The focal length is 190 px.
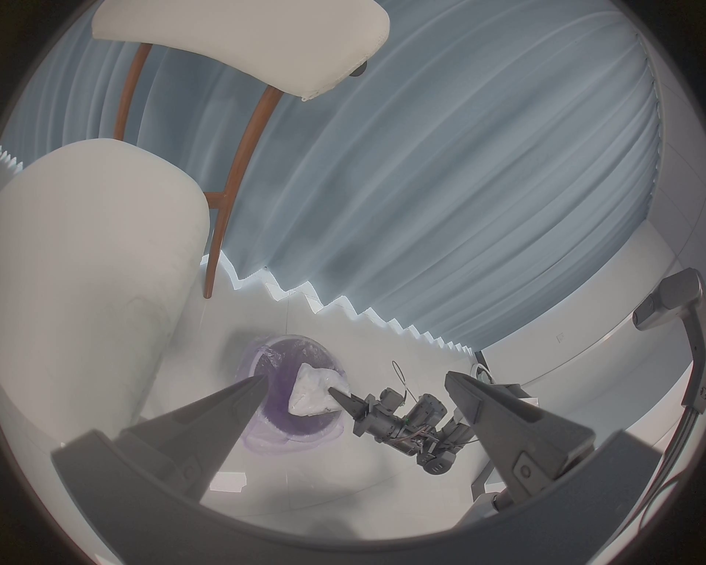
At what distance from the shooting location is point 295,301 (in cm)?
83.9

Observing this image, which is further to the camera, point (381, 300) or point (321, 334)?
point (381, 300)

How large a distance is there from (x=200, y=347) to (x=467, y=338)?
1.885 metres

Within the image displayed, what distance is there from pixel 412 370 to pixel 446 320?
0.432 m

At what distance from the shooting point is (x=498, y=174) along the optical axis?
512 mm

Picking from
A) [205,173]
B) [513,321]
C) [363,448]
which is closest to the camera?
[205,173]

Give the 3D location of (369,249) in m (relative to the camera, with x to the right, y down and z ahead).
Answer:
(0.066, -0.130, 0.733)

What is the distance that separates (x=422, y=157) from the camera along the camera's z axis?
1.602ft

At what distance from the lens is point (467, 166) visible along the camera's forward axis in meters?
0.474

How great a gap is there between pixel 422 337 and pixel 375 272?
0.771 m

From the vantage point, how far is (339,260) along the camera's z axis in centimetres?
80.1

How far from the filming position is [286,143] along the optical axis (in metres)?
0.429

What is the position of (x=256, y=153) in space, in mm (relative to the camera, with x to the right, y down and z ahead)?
(-259, -349, 423)

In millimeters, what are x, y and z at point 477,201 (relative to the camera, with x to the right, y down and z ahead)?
(458, -297, 588)

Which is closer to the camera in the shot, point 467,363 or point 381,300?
point 381,300

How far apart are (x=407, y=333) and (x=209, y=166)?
1.329 metres

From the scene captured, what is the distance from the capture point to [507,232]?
69.1cm

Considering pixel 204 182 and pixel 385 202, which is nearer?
pixel 204 182

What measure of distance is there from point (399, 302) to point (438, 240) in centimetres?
43.3

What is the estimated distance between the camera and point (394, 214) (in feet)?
2.101

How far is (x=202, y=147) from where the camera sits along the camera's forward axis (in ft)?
1.154

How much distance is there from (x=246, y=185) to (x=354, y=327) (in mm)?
785

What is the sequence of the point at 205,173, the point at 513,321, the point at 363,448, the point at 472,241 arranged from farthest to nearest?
the point at 513,321 > the point at 472,241 > the point at 363,448 > the point at 205,173
